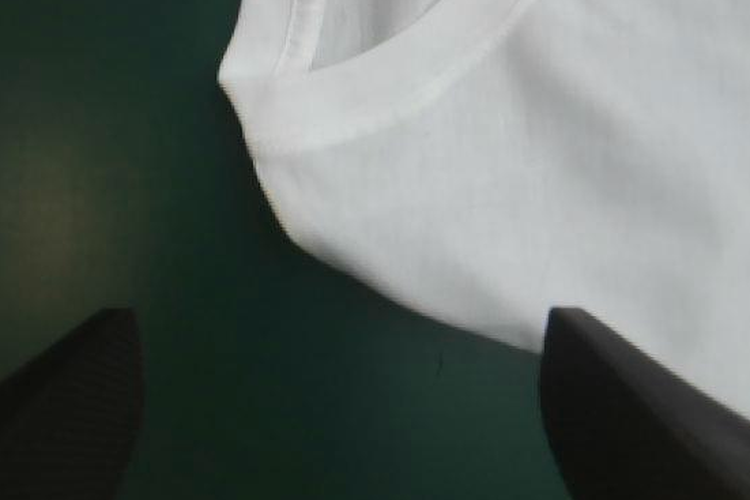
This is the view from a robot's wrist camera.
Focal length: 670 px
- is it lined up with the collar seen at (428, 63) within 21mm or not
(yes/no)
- No
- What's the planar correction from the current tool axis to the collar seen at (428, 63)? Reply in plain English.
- Aligning the claw with the collar seen at (428, 63) in the tool frame takes 28mm to the right and 29mm up.
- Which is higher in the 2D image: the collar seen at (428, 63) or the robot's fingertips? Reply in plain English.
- The collar seen at (428, 63) is higher in the 2D image.
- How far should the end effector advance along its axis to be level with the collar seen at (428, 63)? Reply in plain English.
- The forward offset of the collar seen at (428, 63) from the gripper's fingertips along the approach axis is 116mm.
